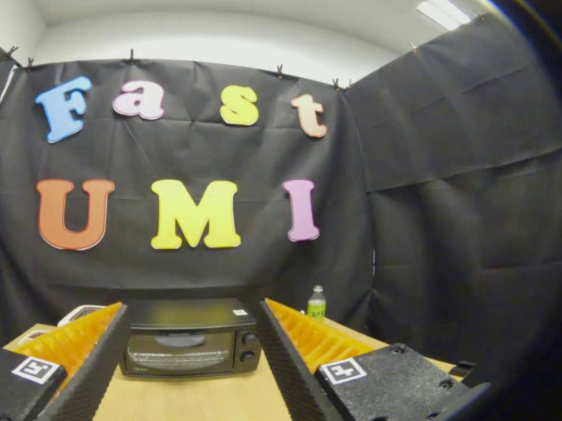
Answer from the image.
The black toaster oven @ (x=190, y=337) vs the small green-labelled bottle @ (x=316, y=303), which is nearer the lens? Pretty sure it's the black toaster oven.
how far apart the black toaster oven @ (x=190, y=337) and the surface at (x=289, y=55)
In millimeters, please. That's roughly 1725 mm.
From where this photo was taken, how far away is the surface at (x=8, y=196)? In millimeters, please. 530 mm or so.
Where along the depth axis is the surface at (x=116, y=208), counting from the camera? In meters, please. Maybe 0.784 m.
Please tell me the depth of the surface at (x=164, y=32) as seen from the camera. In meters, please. 1.024 m.
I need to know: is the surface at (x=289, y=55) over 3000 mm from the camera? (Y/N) N
